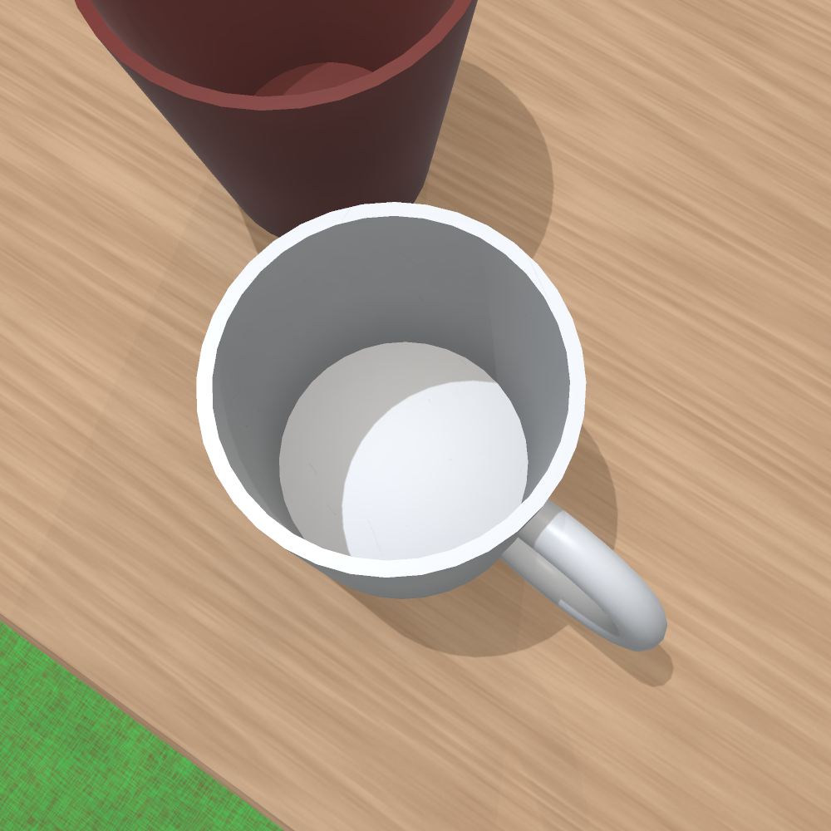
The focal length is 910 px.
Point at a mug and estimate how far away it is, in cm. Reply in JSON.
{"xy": [410, 413], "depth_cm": 24.9}
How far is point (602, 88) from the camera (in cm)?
27.7
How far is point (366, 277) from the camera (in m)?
0.207
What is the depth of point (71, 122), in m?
0.277
